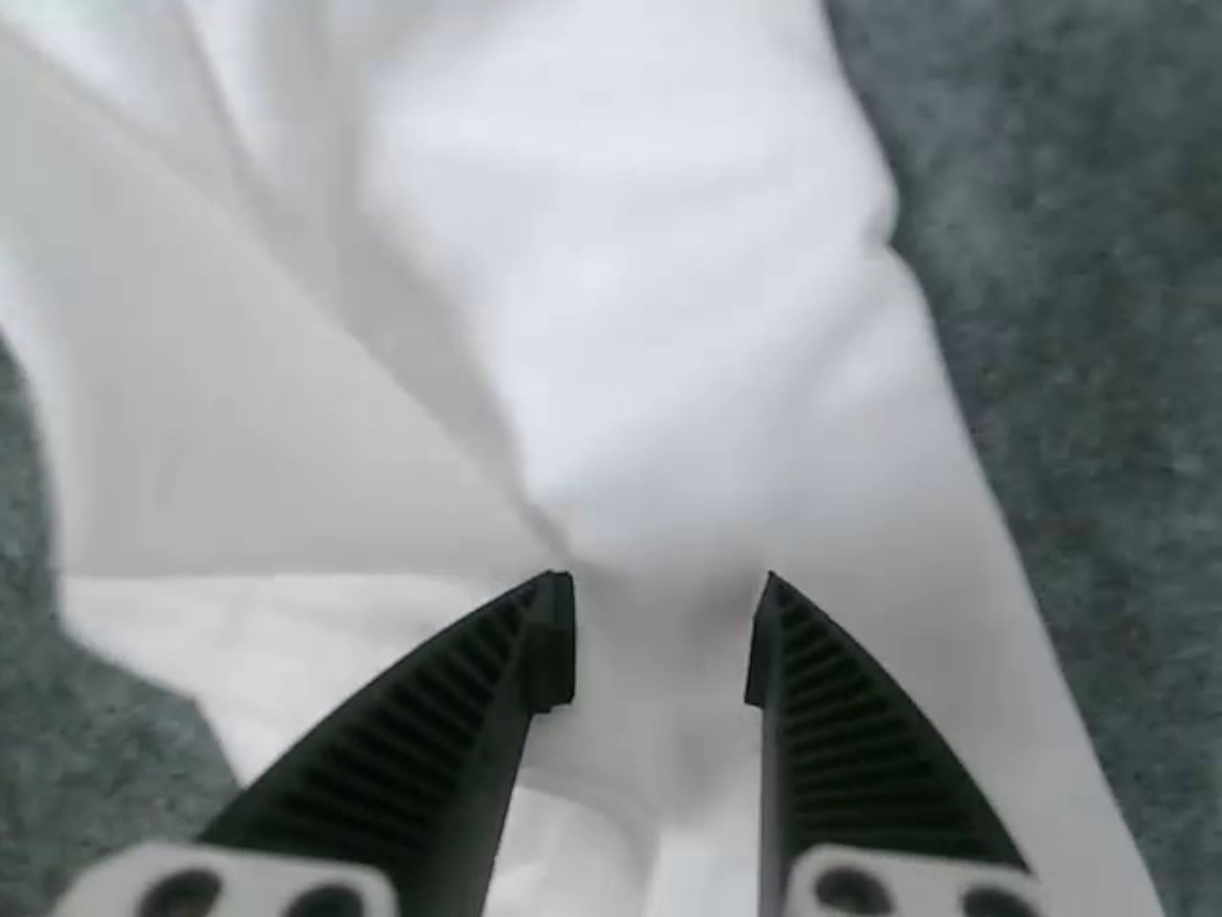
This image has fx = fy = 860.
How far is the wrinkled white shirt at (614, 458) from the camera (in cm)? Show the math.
Physical span: about 13.9 cm
Endpoints: (46, 458), (976, 458)
Span in pixels = 976 - 46 = 930 px
Depth = focal length * physical span / span in pixels = 860 * 13.9 / 930 = 12.9 cm
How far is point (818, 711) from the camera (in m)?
0.10
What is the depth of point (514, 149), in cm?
11.5
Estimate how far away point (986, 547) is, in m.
0.14
